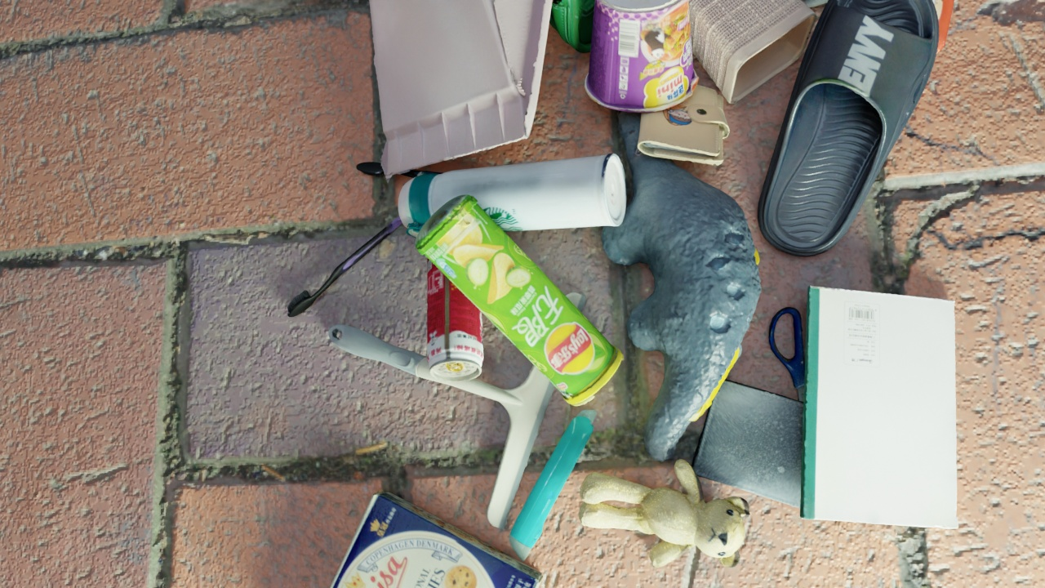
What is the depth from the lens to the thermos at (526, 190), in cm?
73.0
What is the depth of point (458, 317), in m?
0.704
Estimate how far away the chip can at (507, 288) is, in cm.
69.8
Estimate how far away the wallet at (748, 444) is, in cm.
70.3
